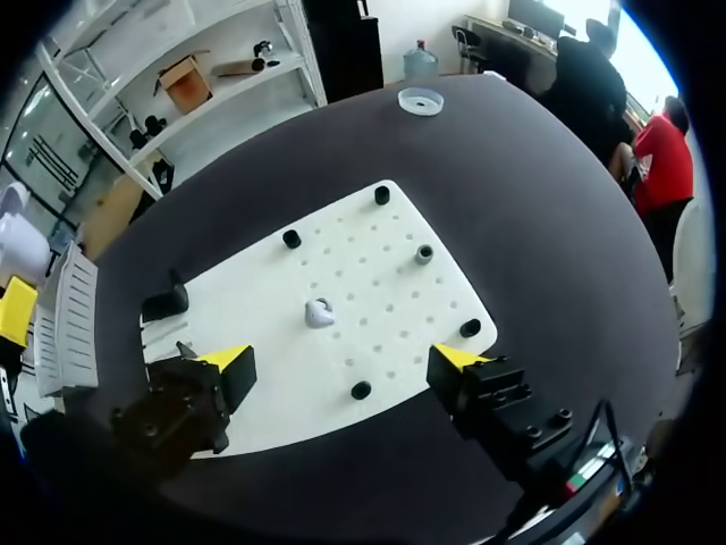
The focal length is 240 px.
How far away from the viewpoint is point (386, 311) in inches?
6.23

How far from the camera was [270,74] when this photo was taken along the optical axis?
0.838 metres

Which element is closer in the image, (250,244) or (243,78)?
(250,244)

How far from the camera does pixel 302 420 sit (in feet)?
0.444

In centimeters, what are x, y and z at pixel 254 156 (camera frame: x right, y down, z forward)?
(-11.6, -13.5, 25.9)

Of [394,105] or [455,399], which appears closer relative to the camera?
[455,399]

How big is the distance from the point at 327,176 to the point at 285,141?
0.095 m

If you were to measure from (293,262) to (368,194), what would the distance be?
0.277 feet

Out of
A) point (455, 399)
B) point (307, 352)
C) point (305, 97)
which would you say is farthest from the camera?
point (305, 97)

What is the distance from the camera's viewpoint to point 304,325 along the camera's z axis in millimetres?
162

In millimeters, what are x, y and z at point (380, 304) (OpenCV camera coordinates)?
(22, 27, 161)

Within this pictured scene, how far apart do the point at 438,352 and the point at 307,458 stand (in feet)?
0.398

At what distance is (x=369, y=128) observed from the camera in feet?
0.815

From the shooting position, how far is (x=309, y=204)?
0.212m

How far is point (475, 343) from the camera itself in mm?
140

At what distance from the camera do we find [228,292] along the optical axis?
0.593 ft

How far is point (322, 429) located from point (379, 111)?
33.8cm

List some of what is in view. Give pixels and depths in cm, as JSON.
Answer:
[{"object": "loose earbud", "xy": [320, 312], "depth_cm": 13.0}, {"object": "white board", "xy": [391, 256], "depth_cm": 17.4}]
